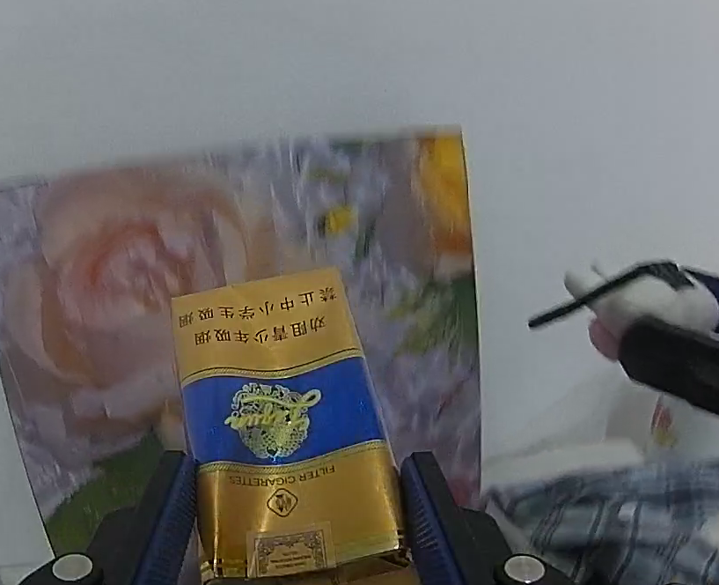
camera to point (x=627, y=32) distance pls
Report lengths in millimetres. Around 392 millimetres.
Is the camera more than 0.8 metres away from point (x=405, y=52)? No.
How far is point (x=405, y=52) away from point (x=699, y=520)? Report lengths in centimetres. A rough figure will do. Around 41 centimetres.
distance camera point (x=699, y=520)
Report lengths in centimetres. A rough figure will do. Around 34 centimetres.
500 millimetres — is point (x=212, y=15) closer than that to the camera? Yes.
